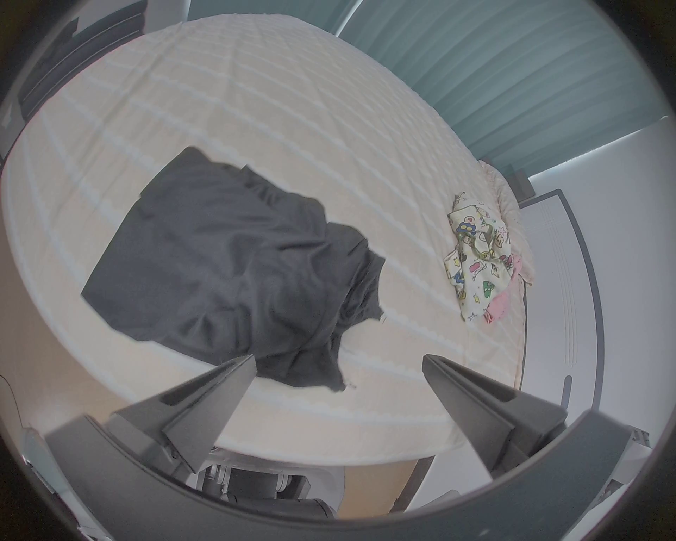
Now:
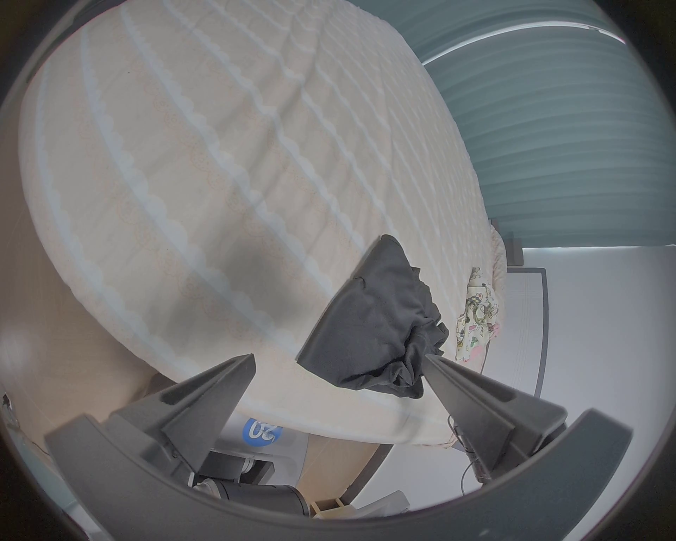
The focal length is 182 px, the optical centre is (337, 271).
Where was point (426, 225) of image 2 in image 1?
[306, 136]
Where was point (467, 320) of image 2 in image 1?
[462, 258]
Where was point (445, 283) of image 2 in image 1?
[385, 204]
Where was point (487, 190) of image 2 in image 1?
[462, 127]
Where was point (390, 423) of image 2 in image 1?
[313, 438]
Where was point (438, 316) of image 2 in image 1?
[360, 241]
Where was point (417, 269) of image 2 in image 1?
[256, 172]
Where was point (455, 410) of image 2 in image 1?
on the gripper
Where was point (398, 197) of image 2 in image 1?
[235, 119]
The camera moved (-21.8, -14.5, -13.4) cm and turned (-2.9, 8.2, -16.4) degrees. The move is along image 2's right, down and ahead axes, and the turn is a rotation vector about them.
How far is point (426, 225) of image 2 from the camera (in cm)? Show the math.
Match in image 1: (306, 136)
Lens distortion: too large to triangulate
Estimated depth ≈ 37.6 cm
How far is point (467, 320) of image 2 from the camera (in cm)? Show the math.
Match in image 1: (462, 258)
Lens distortion: too large to triangulate
Estimated depth ≈ 54.1 cm
